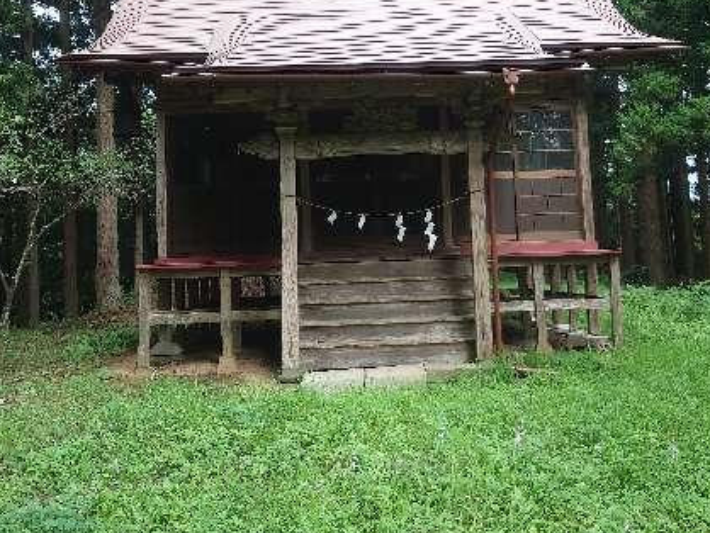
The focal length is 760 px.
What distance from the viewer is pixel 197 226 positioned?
39.9 feet

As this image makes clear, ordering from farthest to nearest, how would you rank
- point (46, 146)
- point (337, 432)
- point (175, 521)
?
point (46, 146)
point (337, 432)
point (175, 521)

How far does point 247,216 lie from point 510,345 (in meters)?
4.67

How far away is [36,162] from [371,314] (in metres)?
8.98

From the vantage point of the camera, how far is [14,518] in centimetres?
498

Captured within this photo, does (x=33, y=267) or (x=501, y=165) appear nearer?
(x=501, y=165)

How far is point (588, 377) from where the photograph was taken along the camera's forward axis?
866 centimetres

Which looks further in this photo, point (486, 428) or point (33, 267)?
point (33, 267)

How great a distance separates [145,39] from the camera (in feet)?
38.1

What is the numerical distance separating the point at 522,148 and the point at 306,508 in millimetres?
8471

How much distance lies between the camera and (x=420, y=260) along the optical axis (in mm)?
10552

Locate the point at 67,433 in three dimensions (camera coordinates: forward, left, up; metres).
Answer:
(7.14, 2.63, -1.52)

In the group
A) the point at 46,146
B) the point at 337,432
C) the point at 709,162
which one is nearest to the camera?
the point at 337,432

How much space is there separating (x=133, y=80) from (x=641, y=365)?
8.52 meters

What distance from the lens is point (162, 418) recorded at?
24.2 feet

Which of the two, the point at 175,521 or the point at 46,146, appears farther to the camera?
the point at 46,146

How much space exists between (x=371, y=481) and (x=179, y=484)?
1419 mm

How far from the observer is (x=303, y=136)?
975 centimetres

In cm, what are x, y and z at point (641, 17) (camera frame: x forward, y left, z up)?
(1684, -653, 568)

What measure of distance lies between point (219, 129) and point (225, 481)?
7560mm

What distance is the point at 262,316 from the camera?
10.1m

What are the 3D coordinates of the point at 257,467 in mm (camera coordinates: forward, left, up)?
(6003, 751, -1550)

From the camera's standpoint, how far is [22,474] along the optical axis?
6.11m
